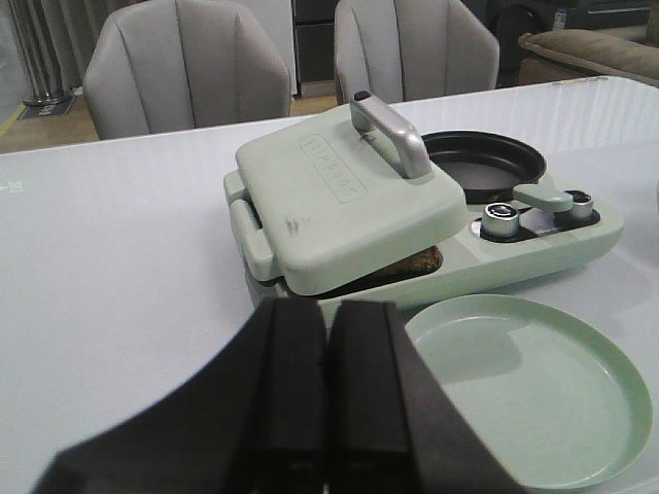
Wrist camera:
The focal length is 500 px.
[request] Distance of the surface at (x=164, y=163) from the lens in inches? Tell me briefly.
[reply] Somewhere near 31.2 inches.
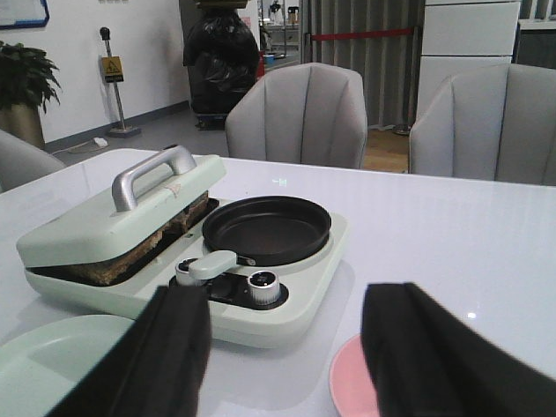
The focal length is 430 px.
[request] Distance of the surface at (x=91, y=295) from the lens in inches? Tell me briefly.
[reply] Somewhere near 18.9 inches.
